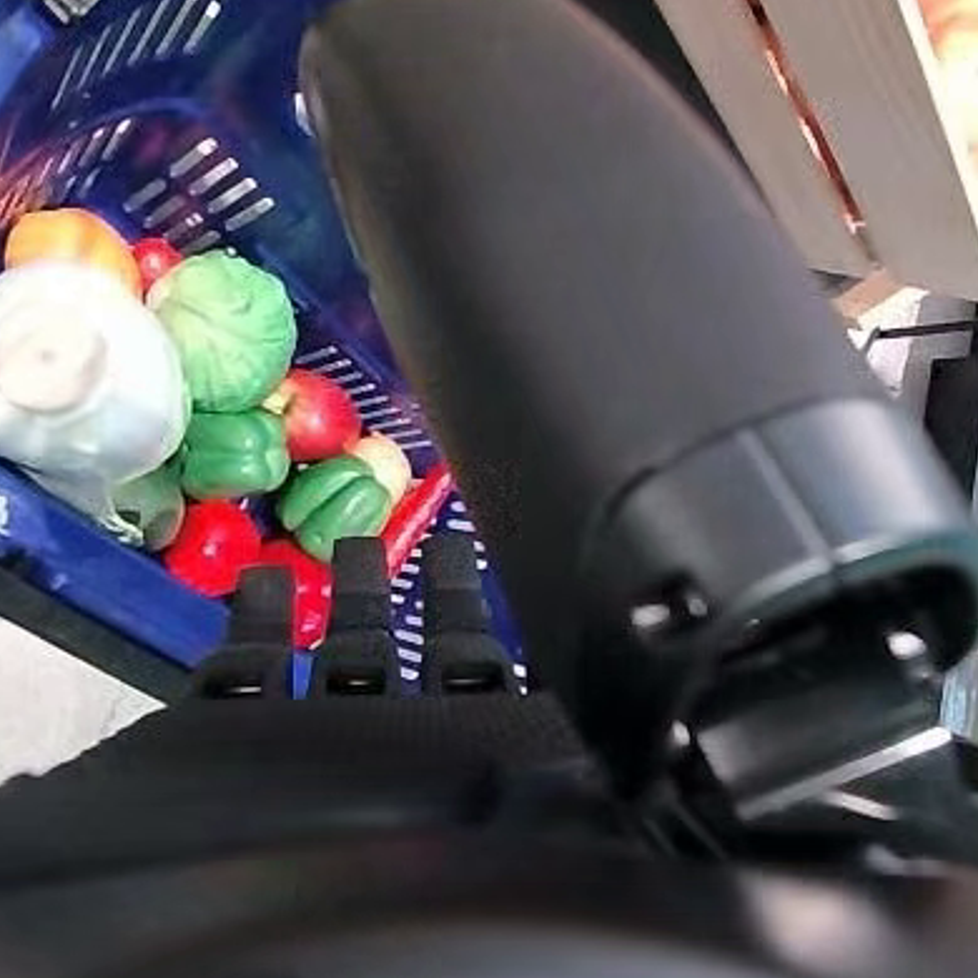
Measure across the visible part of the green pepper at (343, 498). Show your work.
True size ≈ 6.9 cm
Endpoints: (296, 533), (375, 476)
Apparent size = √((375 − 296)² + (533 − 476)²) = 97 px
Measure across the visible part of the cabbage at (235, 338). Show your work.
True size ≈ 9.1 cm
Endpoints: (198, 257), (262, 396)
Apparent size = √((262 − 198)² + (396 − 257)²) = 153 px
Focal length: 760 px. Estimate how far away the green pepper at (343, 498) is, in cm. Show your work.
Depth = focal length × true size ÷ apparent size = 760 × 6.9 ÷ 97 = 54.1 cm
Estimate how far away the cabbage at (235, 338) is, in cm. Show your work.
Depth = focal length × true size ÷ apparent size = 760 × 9.1 ÷ 153 = 45.2 cm
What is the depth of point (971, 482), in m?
1.443
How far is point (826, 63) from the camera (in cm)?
32.9
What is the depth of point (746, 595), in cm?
5.0
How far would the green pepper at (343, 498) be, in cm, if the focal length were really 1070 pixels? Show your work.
Depth = focal length × true size ÷ apparent size = 1070 × 6.9 ÷ 97 = 76.1 cm
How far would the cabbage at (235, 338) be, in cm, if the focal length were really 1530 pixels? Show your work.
Depth = focal length × true size ÷ apparent size = 1530 × 9.1 ÷ 153 = 91.0 cm
